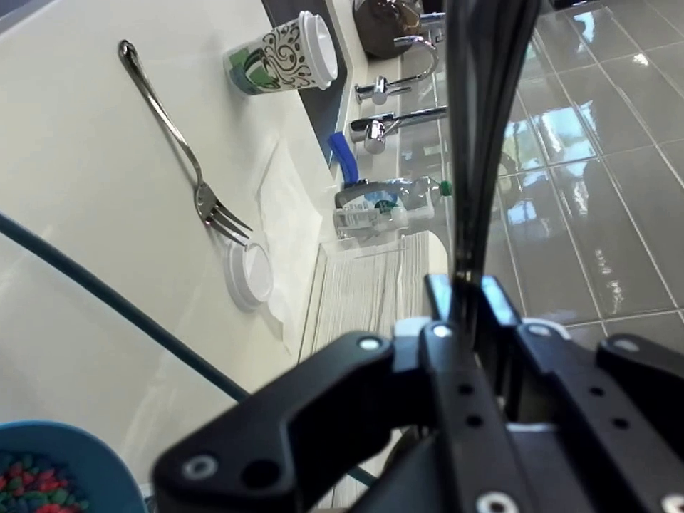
Prompt: More than 70 centimeters between the camera and the spot at x=49, y=160?
Response: No

Prompt: I wonder if the spot at x=199, y=83 is further away from the camera than the spot at x=537, y=172.
Response: No

Prompt: Is the distance from the camera to the spot at x=582, y=201 greater than the distance to the spot at x=504, y=427?
Response: Yes

Prompt: what is distance of the spot at x=524, y=246 to the camera
Use centimetres.
Response: 94.2

Prompt: Tell me the distance from the viewpoint to the spot at x=122, y=467. Use centimetres.
Response: 28.5

